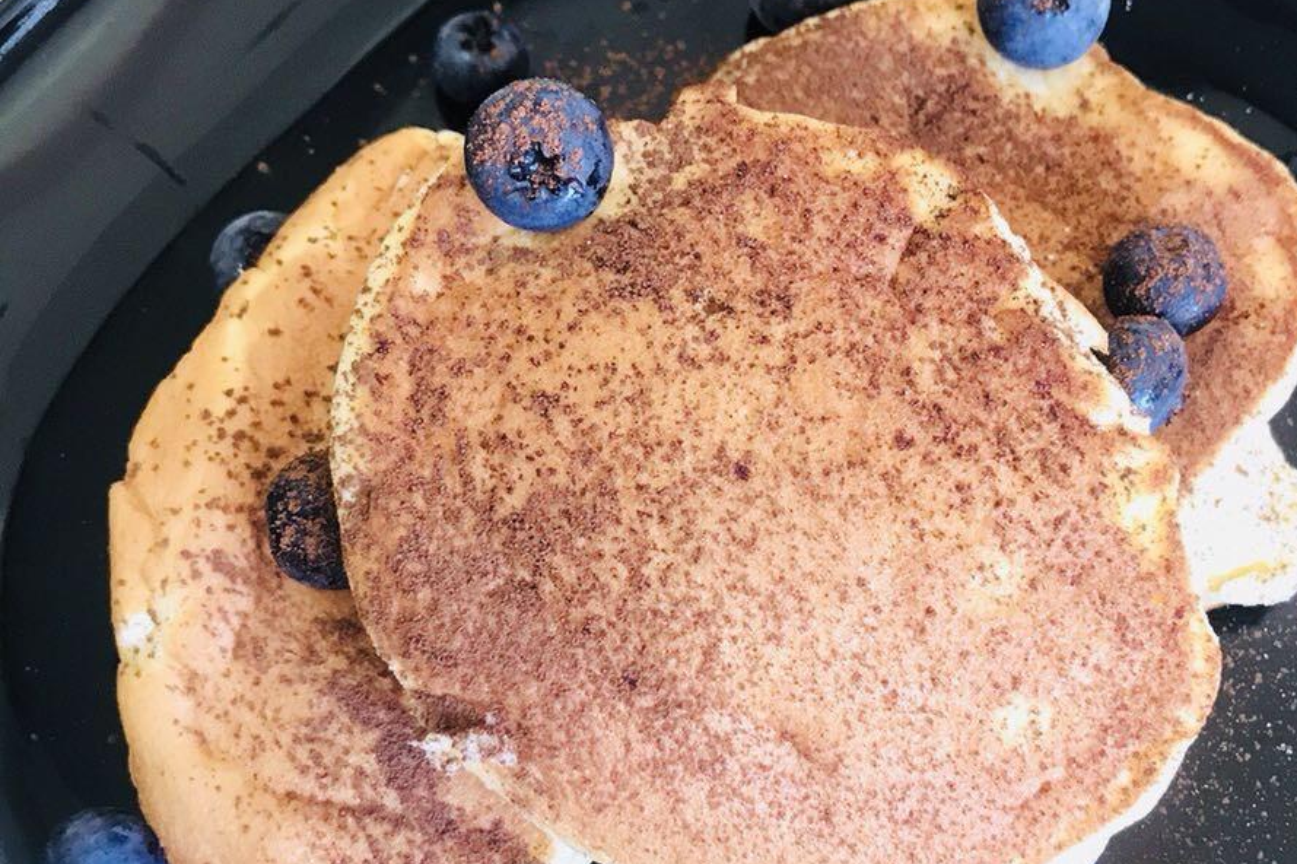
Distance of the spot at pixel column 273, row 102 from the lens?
roughly 35.8 centimetres
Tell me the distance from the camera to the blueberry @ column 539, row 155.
roughly 30.5 centimetres
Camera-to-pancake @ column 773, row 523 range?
roughly 30.1 centimetres
